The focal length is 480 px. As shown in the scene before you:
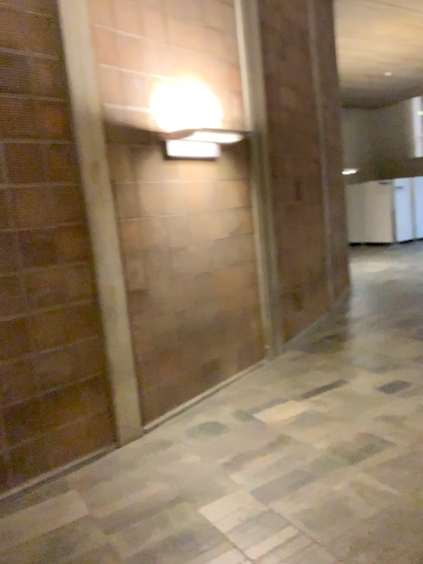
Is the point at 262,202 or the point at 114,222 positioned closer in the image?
the point at 114,222

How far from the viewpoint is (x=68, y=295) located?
119 inches

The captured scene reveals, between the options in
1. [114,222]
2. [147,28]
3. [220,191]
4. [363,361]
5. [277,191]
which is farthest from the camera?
[277,191]

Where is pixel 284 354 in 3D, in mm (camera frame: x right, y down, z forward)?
(735, 761, 4859)

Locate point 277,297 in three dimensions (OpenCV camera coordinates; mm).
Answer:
(676, 177, 4918)

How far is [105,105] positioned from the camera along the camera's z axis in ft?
10.4

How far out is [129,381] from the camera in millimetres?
3393

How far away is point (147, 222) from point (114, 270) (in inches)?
19.7

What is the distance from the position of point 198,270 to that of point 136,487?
178 cm

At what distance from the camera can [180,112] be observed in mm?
3762

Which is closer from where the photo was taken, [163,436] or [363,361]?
[163,436]

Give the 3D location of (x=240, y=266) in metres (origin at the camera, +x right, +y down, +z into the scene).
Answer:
(0.26, -0.13, 4.42)

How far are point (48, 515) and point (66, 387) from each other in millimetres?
745

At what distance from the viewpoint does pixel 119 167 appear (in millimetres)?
3275

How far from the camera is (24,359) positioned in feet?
9.27

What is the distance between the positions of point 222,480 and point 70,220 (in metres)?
1.83

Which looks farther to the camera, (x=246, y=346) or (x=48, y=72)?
(x=246, y=346)

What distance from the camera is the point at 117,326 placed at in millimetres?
3271

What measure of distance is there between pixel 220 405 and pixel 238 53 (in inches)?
123

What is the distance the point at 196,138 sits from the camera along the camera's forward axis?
3648 mm

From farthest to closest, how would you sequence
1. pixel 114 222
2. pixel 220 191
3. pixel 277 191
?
1. pixel 277 191
2. pixel 220 191
3. pixel 114 222

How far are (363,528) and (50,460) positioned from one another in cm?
188

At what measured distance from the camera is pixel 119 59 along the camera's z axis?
10.7 feet
